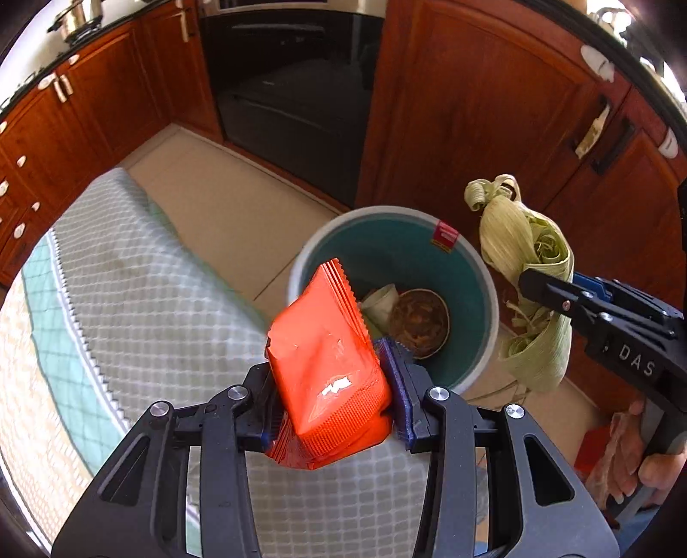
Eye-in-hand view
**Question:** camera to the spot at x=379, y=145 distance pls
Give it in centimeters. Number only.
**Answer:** 46.8

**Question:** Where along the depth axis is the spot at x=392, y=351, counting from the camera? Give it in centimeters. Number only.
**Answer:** 9.9

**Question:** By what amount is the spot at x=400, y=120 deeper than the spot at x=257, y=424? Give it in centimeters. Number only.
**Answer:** 33.1

